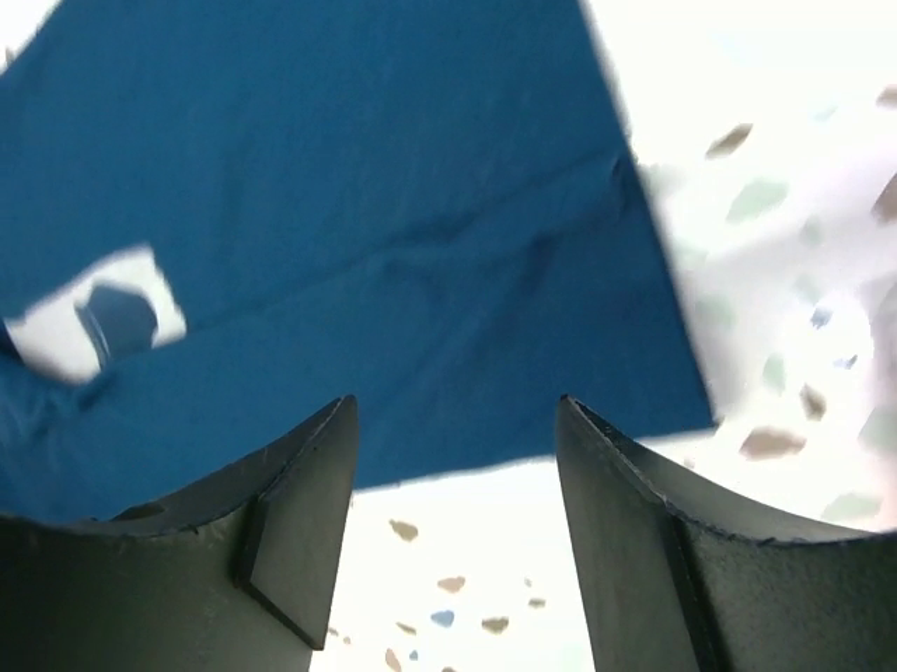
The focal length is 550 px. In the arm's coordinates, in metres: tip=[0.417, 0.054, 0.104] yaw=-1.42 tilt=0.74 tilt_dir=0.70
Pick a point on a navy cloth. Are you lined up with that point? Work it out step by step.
Navy cloth: pixel (384, 196)
Where the gripper would land if it went straight down: (551, 335)
Offset right in the picture: about -0.076 m
Offset up in the picture: about 0.056 m
Picture right, in the arm's axes = (cos(yaw), sin(yaw)) = (cos(-1.42), sin(-1.42)) = (0.150, -0.989)
Picture up, in the arm's axes = (-sin(yaw), cos(yaw)) = (0.989, 0.150)
Move = offset right * picture right + offset up * picture up = -0.076 * (0.150, -0.989) + 0.056 * (0.989, 0.150) = (0.044, 0.084) m
Goal = tip + move = (0.417, 0.054) + (0.044, 0.084) = (0.461, 0.138) m
Length of the move = sqrt(0.044^2 + 0.084^2) = 0.095 m
Lined up (within 0.02 m)? 0.095 >= 0.02, so no
